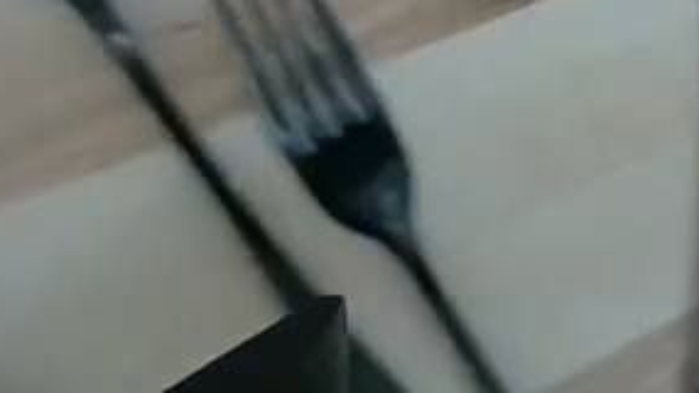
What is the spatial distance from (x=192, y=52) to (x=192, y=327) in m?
0.055

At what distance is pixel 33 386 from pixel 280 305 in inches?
1.94

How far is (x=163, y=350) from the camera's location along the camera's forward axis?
0.168m

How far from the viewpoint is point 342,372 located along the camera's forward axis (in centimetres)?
10.4

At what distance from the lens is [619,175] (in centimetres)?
18.4

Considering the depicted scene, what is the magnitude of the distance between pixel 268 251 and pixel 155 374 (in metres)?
0.033

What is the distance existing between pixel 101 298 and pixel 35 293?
0.012 m

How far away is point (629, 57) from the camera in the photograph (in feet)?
0.590

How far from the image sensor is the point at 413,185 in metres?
0.174

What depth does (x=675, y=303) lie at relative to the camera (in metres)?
0.192

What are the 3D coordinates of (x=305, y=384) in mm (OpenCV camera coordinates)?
(-4, 20, 87)

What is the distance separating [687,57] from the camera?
0.183m

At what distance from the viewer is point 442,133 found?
17.4 centimetres

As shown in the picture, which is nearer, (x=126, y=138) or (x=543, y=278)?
(x=126, y=138)

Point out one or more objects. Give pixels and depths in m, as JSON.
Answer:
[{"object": "dark metal forks", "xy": [371, 200], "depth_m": 0.172}]

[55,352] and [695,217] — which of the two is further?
[695,217]

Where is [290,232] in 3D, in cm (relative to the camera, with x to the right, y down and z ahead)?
(-1.2, 0.7, 17.0)
